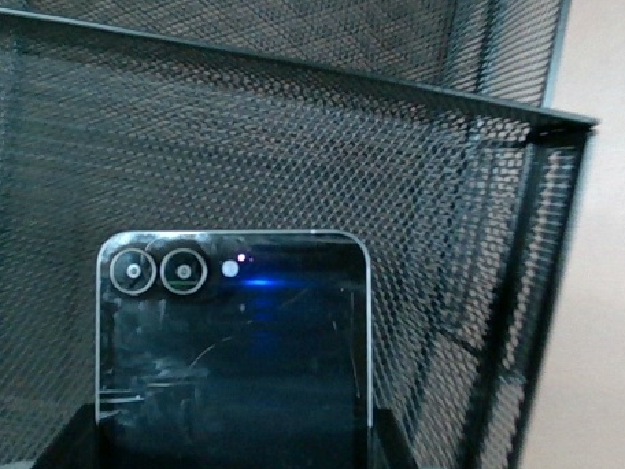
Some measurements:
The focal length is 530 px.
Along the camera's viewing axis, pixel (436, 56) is 30.4 cm out.
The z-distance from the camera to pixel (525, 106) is 16.3 cm.
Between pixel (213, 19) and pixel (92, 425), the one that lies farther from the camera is pixel (213, 19).
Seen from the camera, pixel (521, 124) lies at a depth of 17.7 cm.
